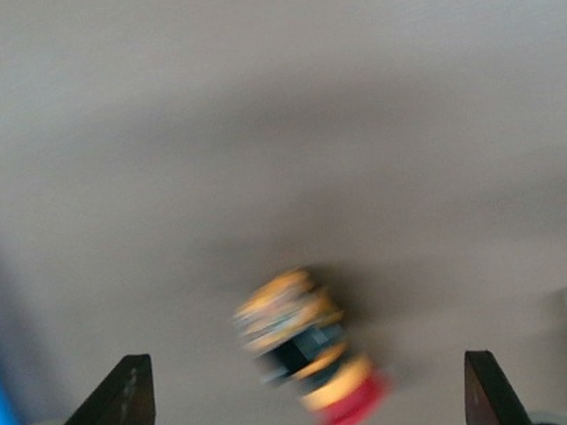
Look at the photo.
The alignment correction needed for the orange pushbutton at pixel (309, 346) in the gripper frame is 4 millimeters to the left and 34 millimeters down.
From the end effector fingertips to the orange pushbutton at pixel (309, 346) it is 89 millimeters.
